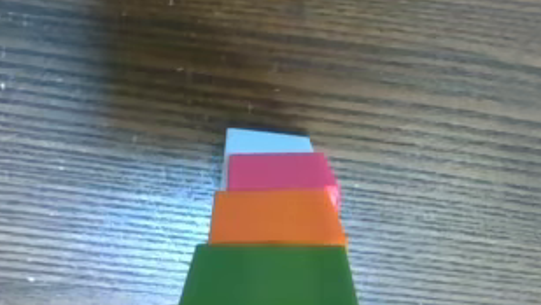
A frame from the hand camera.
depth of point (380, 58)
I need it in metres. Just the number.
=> 0.176
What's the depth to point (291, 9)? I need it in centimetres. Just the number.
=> 17.1
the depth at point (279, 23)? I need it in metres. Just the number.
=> 0.172
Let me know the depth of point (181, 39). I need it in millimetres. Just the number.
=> 172
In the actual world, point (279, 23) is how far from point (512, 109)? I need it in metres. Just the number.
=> 0.079
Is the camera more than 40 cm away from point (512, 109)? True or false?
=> false
